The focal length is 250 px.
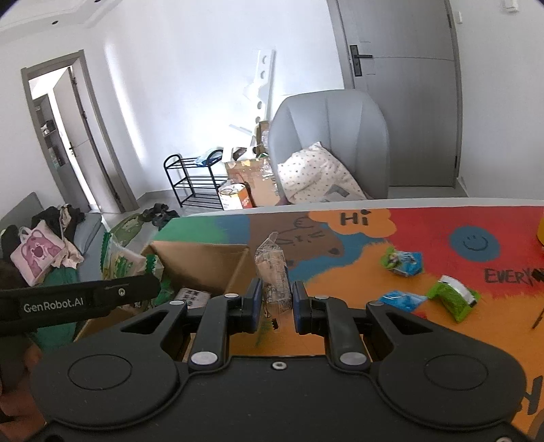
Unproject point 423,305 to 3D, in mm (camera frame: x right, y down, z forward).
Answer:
(178, 100, 268)

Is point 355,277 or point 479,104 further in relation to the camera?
point 479,104

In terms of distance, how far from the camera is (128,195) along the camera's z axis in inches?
101.54

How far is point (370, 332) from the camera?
8.1cm

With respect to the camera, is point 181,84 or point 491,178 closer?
point 491,178

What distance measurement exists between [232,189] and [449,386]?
1871 millimetres

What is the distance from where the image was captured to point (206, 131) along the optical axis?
208.1cm

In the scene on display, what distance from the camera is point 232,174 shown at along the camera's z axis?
1.871 m

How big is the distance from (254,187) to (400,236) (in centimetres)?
158.6

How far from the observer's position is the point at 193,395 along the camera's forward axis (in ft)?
0.141

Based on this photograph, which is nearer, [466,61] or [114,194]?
[466,61]

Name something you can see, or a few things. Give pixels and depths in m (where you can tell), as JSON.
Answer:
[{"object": "clear wrapped snack", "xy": [274, 272]}, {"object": "lime green packet", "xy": [454, 299], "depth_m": 0.240}, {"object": "green-and-blue packet", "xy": [403, 260], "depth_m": 0.306}, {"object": "blue packet", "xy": [401, 299], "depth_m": 0.252}]

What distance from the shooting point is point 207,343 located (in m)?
0.063

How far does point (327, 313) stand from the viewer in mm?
85

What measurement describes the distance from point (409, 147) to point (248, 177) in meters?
1.247

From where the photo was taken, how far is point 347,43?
137.6 centimetres

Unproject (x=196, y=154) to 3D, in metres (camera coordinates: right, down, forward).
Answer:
(-0.784, -0.661, 2.260)

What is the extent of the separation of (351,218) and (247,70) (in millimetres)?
1733
